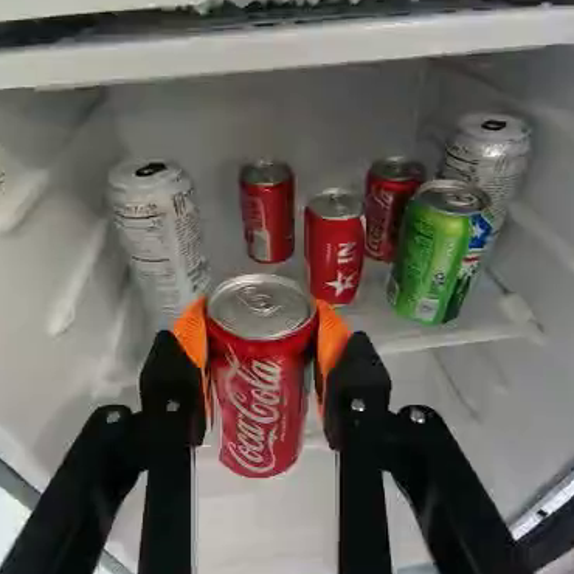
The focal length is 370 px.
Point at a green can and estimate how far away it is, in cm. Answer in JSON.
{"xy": [446, 228], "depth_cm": 27.4}
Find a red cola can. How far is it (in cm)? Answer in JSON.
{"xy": [332, 219], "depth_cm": 31.0}
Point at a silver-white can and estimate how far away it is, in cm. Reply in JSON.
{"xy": [149, 193], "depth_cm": 25.8}
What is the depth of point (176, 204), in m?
0.269
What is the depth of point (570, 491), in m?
0.332
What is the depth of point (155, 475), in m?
0.105
